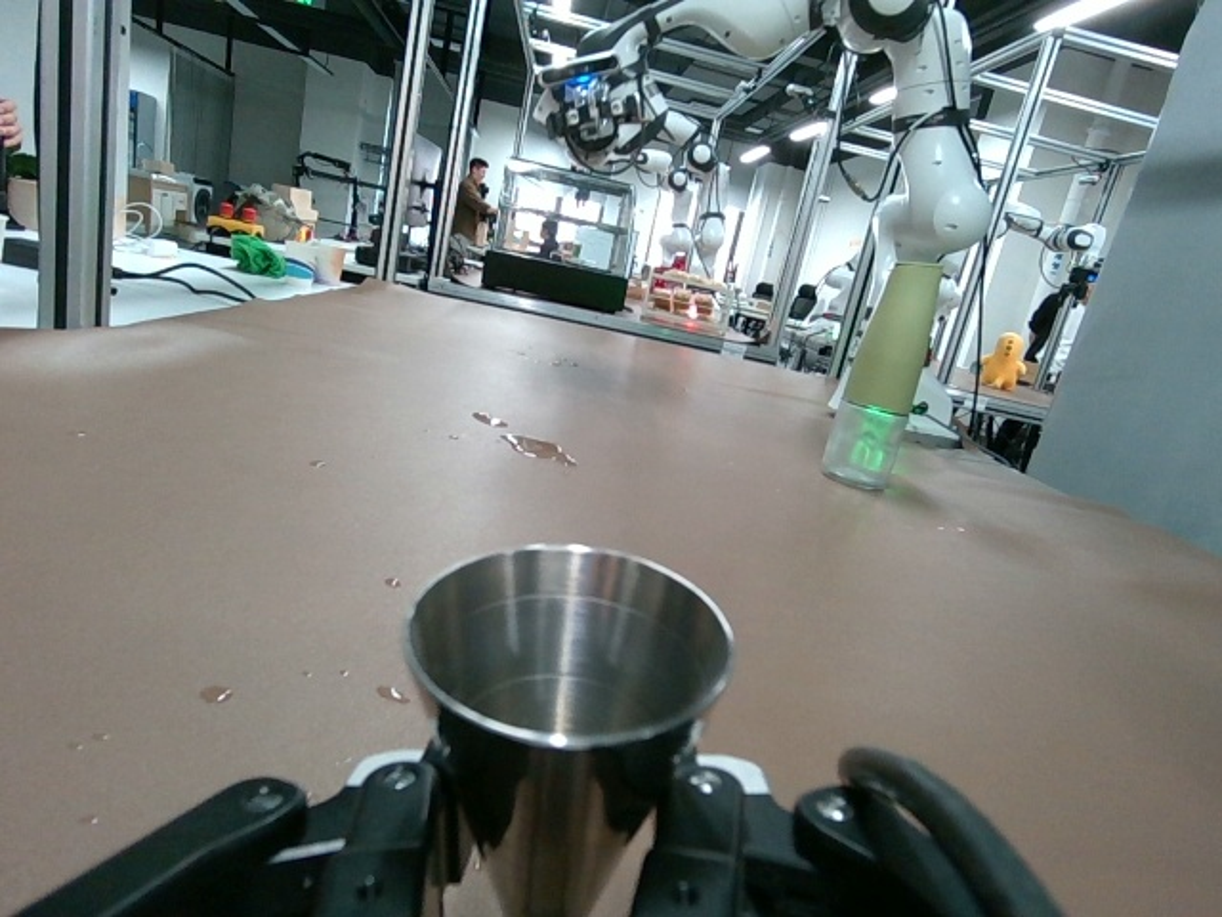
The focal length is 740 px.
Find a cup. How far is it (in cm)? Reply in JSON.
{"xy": [569, 663], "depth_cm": 14.6}
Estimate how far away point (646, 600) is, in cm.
14.2
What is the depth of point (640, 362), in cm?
142.5
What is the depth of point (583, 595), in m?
0.146
